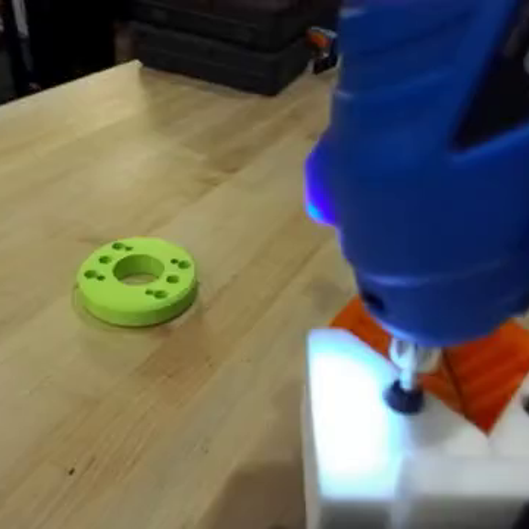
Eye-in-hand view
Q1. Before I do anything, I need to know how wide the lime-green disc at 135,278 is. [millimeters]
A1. About 88 mm

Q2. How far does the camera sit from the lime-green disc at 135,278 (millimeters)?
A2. About 430 mm

